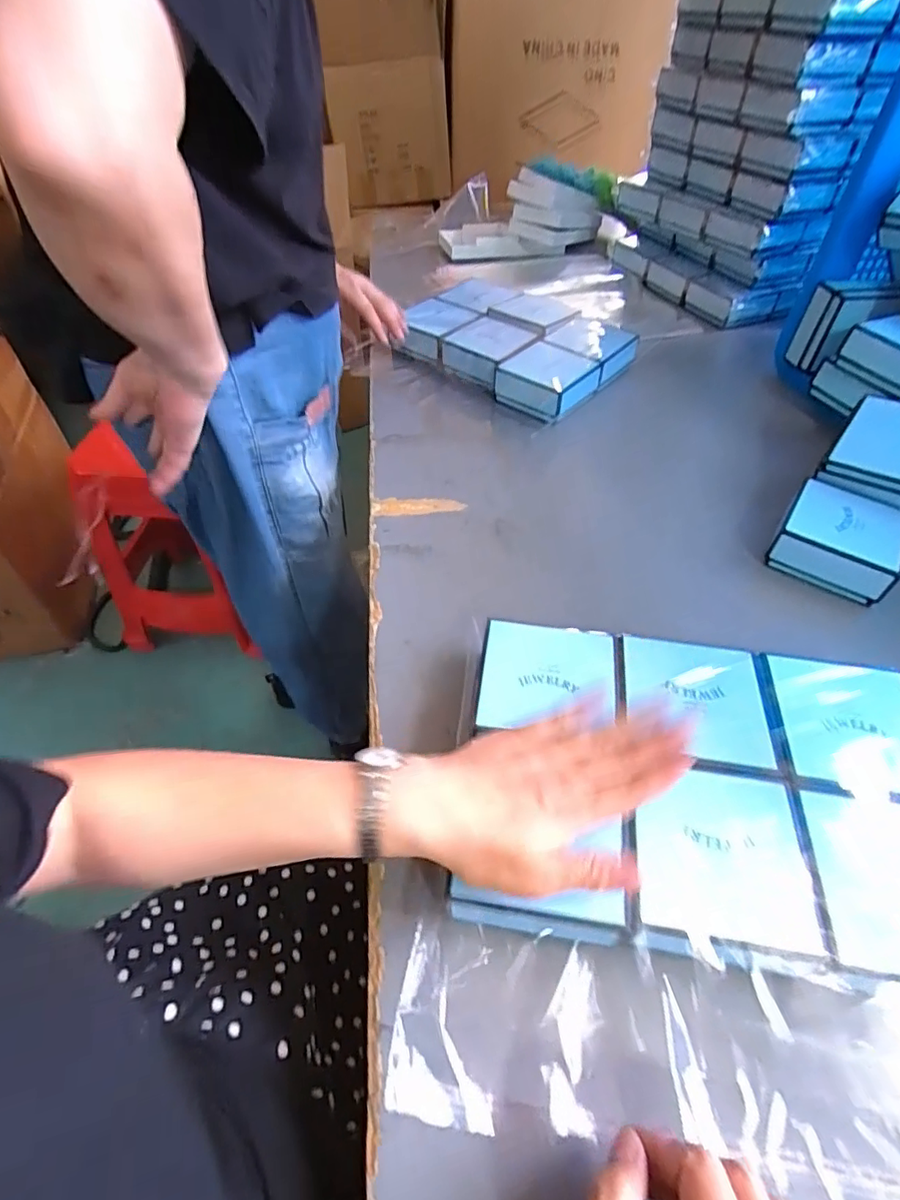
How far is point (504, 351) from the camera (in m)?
0.786
